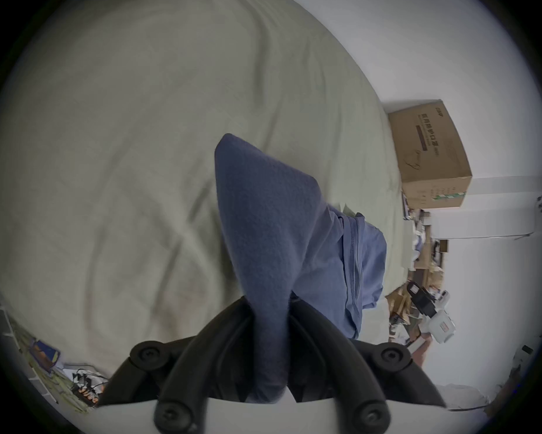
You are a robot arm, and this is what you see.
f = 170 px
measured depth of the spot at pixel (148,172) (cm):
11
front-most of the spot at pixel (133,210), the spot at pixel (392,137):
spot at pixel (133,210)
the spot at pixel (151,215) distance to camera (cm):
11
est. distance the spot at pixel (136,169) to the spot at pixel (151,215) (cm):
4
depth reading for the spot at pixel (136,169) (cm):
10
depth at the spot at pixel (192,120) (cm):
13
